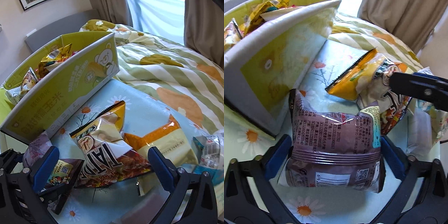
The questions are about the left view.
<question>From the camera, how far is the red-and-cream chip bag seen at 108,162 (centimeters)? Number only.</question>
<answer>10.4</answer>
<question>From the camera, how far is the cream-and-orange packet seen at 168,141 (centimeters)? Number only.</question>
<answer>12.1</answer>
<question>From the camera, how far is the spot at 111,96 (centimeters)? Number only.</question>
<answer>24.8</answer>
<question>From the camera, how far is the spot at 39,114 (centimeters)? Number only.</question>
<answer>15.0</answer>
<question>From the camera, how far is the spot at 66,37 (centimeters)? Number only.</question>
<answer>28.6</answer>
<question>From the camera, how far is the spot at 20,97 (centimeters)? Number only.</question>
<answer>19.2</answer>
